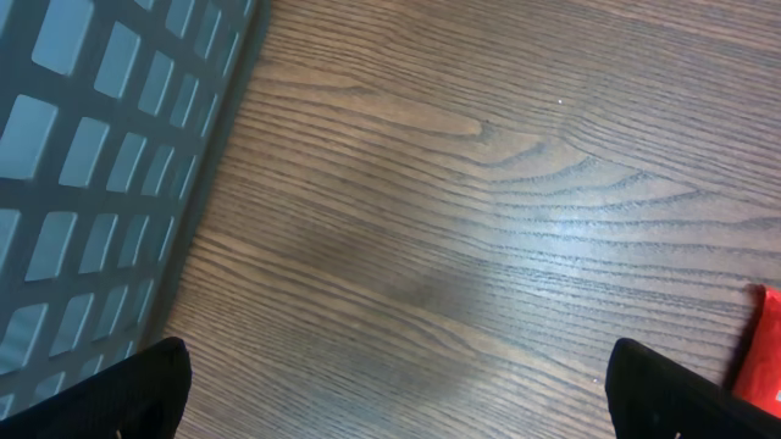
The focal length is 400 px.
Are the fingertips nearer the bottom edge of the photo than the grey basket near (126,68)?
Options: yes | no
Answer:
yes
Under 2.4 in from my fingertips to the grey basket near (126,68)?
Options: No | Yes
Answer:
No
